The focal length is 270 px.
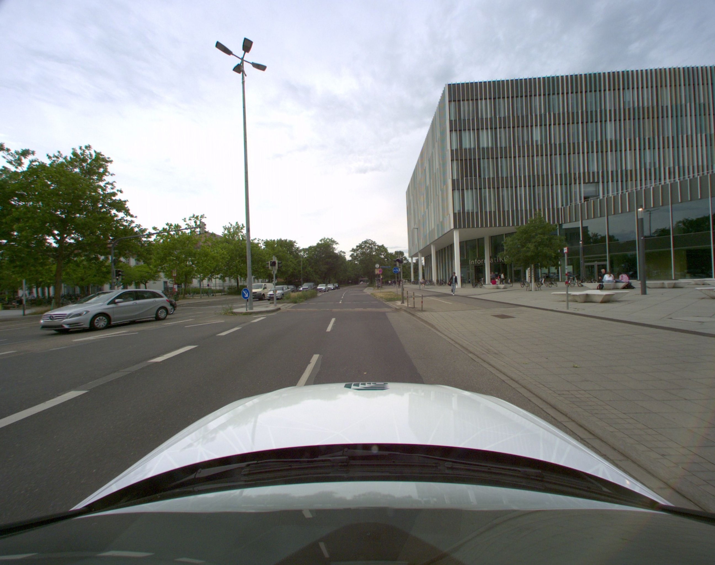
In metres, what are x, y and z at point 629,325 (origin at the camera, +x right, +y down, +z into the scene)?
(6.71, 1.12, 6.73)

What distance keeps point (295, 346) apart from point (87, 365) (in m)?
4.10

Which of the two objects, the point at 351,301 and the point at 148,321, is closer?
the point at 148,321

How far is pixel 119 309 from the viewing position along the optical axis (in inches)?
431

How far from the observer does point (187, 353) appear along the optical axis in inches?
245

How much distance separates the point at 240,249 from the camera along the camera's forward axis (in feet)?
152

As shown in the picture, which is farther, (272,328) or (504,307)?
(504,307)

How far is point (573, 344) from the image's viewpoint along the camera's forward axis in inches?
221

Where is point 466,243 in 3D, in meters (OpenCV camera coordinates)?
(19.04, -6.80, 49.00)

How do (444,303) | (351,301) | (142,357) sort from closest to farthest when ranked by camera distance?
1. (142,357)
2. (444,303)
3. (351,301)

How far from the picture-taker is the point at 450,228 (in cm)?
3729

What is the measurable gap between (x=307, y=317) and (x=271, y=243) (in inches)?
2063

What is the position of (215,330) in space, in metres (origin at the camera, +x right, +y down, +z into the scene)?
(-5.17, 1.71, 9.39)

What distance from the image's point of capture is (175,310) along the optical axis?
13.8 metres

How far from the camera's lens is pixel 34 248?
17.9m

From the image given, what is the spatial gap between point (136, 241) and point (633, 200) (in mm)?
50716

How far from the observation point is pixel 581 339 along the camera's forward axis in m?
5.93

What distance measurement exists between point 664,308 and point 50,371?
16.4m

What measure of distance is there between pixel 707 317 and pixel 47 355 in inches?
653

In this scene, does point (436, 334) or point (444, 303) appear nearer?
point (436, 334)

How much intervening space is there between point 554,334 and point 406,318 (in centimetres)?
557

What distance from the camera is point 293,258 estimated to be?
7565 cm

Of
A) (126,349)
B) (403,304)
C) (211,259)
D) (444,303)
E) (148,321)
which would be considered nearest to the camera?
(126,349)
